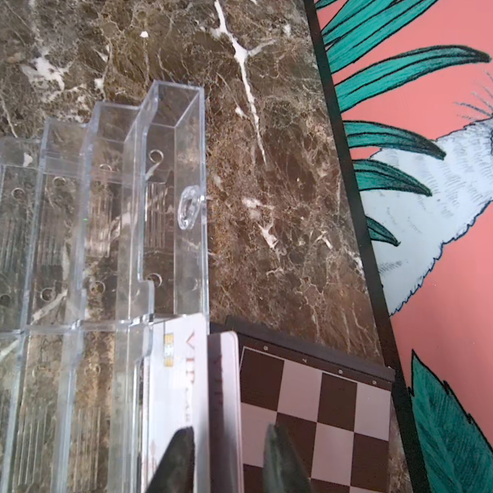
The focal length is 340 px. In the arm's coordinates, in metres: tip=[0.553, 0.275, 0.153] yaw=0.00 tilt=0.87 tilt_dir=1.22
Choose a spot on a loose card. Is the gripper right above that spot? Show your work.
Loose card: pixel (224, 387)
Spot straight below the gripper: (143, 408)
Error right in the image: about 0.009 m
Error up in the image: about 0.014 m
Image right, in the arm's axes = (cos(yaw), sin(yaw)) = (cos(0.00), sin(0.00)) = (1.000, 0.000)
Image up, in the arm's axes = (-sin(yaw), cos(yaw)) = (0.000, 1.000)
Move = error right * image right + error up * image up = 0.009 * (1.000, 0.000) + 0.014 * (0.000, 1.000) = (0.009, 0.014) m
Goal = tip + move = (0.553, 0.275) + (0.009, 0.014) = (0.562, 0.289) m
Length of the move = sqrt(0.009^2 + 0.014^2) = 0.017 m
Lined up (within 0.02 m)? 0.017 < 0.02, so yes
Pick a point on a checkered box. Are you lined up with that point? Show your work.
Checkered box: pixel (314, 409)
Spot straight below the gripper: (143, 408)
Error right in the image: about 0.094 m
Error up in the image: about -0.001 m
Image right, in the arm's axes = (cos(yaw), sin(yaw)) = (cos(0.00), sin(0.00)) = (1.000, 0.000)
Image up, in the arm's axes = (-sin(yaw), cos(yaw)) = (0.000, 1.000)
Move = error right * image right + error up * image up = 0.094 * (1.000, 0.000) + (-0.001) * (0.000, 1.000) = (0.094, -0.001) m
Goal = tip + move = (0.553, 0.275) + (0.094, -0.001) = (0.647, 0.274) m
Length of the move = sqrt(0.094^2 + (-0.001)^2) = 0.094 m
Lined up (within 0.02 m)? 0.094 >= 0.02, so no
